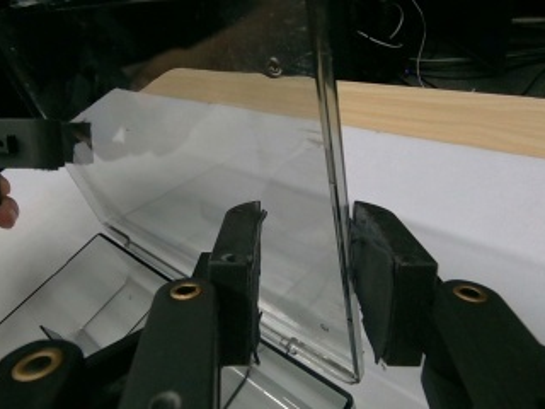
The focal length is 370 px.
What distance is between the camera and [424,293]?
0.243 ft

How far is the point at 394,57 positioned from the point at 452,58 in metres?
0.26

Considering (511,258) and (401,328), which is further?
(511,258)

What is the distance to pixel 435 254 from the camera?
20.6 cm

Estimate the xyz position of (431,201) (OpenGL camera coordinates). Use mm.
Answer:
(99, 2, -231)

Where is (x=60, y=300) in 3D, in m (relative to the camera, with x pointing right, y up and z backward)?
(-0.129, -0.059, -0.222)

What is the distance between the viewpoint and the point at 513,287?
182 mm

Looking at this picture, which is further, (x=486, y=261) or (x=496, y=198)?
(x=496, y=198)

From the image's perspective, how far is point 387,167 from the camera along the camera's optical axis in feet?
0.86

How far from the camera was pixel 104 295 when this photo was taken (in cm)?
24.6

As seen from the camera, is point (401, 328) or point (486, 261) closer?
point (401, 328)

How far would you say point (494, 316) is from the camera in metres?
0.06

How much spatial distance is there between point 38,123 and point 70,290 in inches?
4.30

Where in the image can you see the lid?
[334,171]

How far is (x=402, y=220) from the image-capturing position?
22.8cm

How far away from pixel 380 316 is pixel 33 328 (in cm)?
21.7

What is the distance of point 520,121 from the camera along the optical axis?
0.942 ft

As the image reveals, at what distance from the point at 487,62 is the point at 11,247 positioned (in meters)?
1.64
